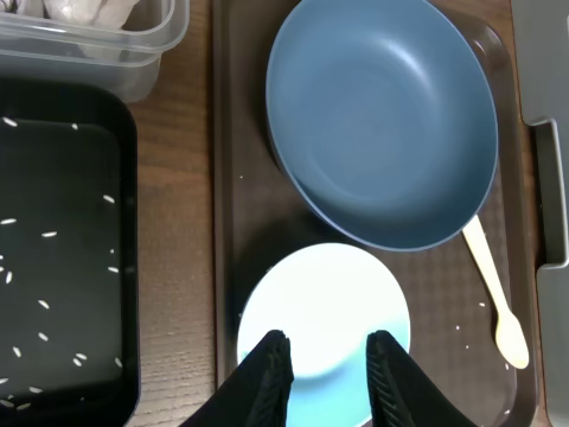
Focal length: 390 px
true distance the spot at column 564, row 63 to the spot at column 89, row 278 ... 447 millimetres
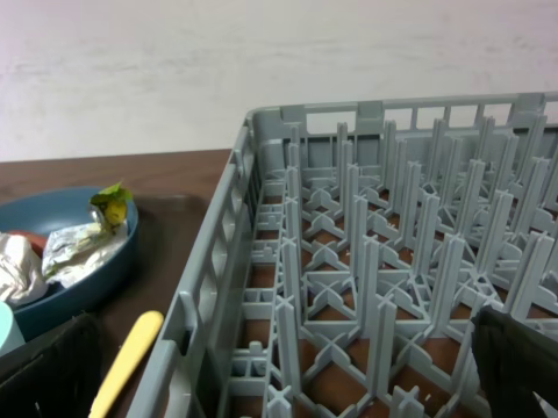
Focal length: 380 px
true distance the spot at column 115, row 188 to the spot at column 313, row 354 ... 223 millimetres
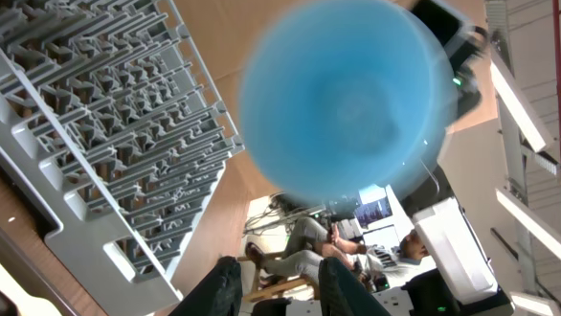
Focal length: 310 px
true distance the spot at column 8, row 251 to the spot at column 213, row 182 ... 376 millimetres
